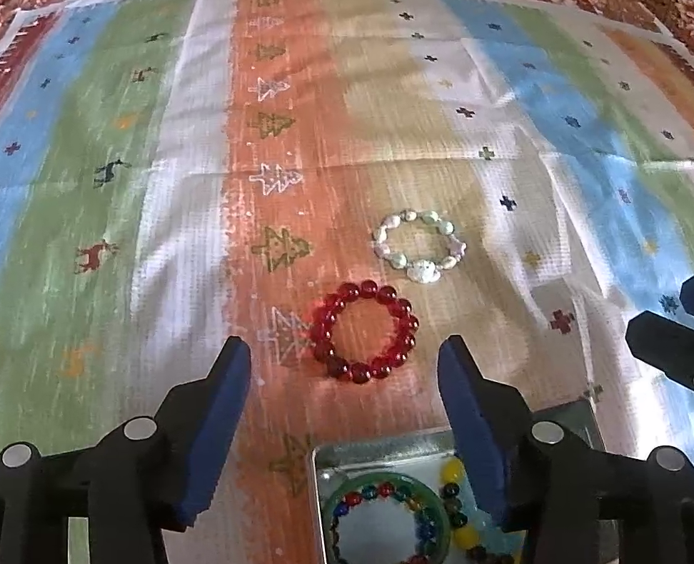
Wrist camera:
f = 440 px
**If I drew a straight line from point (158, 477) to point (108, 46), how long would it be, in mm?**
552

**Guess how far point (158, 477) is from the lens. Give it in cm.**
7.3

